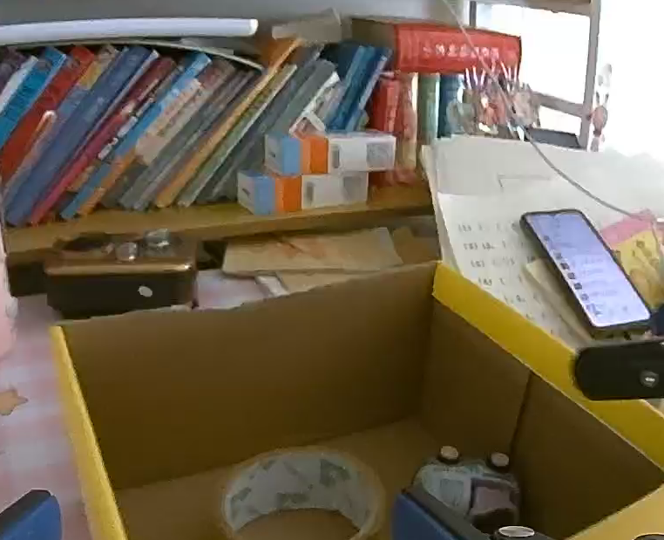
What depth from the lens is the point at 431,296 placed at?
1.350ft

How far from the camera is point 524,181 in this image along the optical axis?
67.6 centimetres

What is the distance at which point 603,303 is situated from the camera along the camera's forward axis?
552 millimetres

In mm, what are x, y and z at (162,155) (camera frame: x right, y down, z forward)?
(-185, -129, 702)

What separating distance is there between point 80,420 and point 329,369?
181 mm

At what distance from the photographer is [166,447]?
0.358m

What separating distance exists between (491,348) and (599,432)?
8.8 centimetres

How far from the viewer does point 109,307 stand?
21.32 inches

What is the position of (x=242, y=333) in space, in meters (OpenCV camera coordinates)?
(-0.049, 0.035, 0.353)

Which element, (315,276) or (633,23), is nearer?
(315,276)

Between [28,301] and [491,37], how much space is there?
27.23 inches

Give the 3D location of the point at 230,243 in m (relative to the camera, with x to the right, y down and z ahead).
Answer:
(-0.110, -0.029, 0.707)

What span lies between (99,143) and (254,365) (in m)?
0.406

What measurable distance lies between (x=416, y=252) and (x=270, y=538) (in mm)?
436

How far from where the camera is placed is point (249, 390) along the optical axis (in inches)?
14.53

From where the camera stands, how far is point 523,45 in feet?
3.177

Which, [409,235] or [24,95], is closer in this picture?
[24,95]

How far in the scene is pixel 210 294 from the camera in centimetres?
61.2

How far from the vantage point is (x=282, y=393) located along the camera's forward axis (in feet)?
1.254

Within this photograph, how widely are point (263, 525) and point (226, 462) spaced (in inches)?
2.26

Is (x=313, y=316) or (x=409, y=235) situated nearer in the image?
(x=313, y=316)

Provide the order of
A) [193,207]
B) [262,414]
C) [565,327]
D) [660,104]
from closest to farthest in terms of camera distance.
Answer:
1. [262,414]
2. [565,327]
3. [193,207]
4. [660,104]

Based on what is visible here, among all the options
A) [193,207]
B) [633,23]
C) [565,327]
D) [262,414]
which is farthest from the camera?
[633,23]
